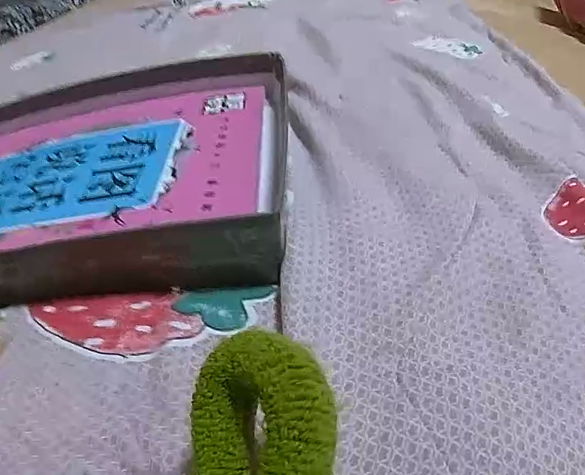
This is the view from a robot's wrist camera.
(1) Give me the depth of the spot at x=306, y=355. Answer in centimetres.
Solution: 10.2
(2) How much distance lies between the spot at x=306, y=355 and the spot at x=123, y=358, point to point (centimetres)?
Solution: 10.0
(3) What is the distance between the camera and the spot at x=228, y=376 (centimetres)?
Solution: 10.3
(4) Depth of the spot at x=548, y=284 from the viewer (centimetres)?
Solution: 18.3
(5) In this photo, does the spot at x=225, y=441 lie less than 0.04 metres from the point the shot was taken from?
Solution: nope
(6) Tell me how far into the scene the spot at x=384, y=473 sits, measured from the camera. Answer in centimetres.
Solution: 12.0
